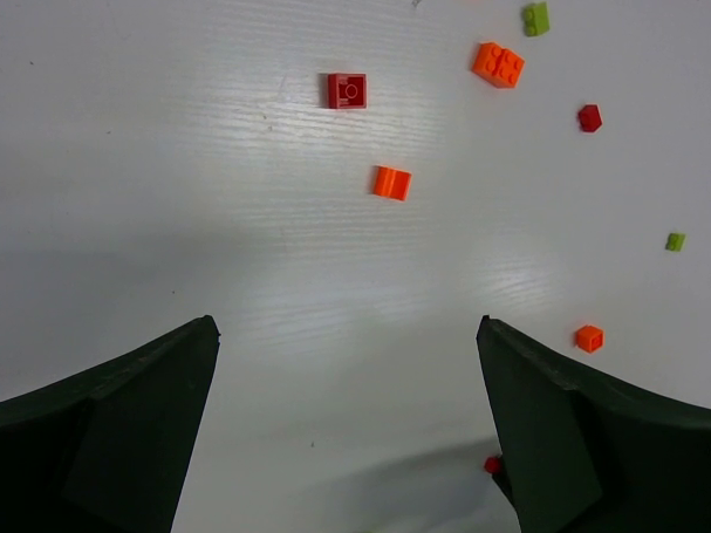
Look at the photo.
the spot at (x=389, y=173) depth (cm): 24.8
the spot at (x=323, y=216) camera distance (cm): 24.4
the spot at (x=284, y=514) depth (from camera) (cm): 29.3
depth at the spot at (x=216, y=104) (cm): 20.4
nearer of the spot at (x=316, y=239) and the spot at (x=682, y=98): spot at (x=316, y=239)
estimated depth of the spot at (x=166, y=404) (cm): 11.4
